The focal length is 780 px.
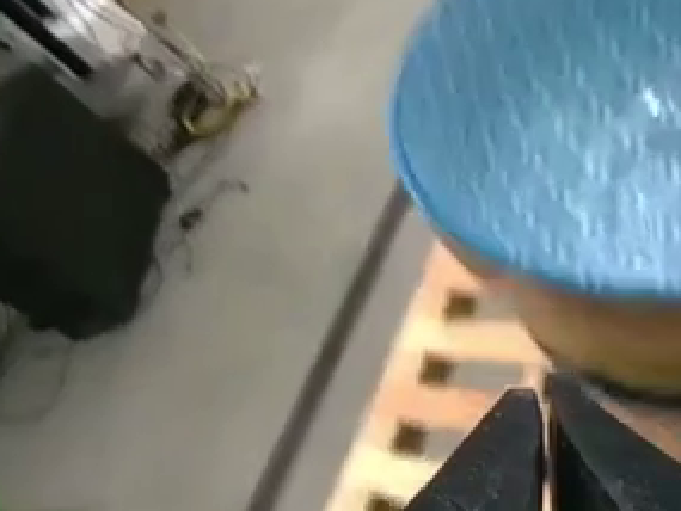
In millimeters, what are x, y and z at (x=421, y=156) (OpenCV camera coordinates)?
(18, -21, 164)

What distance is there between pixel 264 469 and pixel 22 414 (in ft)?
3.502

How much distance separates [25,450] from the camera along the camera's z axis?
7.782ft

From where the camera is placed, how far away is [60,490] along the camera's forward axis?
2.162 m

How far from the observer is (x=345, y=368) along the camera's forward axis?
1764mm

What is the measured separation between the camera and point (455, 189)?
0.167 metres

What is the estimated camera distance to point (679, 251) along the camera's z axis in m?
0.162

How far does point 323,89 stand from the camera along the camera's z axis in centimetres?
249.2

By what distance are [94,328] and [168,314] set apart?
10.70 inches

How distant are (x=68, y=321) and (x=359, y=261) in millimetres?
982

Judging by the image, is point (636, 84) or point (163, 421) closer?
point (636, 84)

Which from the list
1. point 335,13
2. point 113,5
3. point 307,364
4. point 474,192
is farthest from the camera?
point 113,5

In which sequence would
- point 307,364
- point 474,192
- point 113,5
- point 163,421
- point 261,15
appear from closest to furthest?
point 474,192, point 307,364, point 163,421, point 261,15, point 113,5

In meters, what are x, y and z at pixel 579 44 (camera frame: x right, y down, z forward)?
(0.058, -0.052, 0.185)

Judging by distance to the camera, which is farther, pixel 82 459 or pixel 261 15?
pixel 261 15

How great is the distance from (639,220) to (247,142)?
2473 millimetres

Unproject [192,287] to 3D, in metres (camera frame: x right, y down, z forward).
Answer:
(-0.410, 0.095, 2.308)

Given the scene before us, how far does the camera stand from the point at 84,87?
330.6 cm

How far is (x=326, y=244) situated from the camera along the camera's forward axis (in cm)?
205.6

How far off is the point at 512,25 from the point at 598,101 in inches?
1.10

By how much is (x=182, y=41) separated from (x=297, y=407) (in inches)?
73.31

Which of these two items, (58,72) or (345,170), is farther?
(58,72)

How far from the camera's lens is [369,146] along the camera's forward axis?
2182 mm
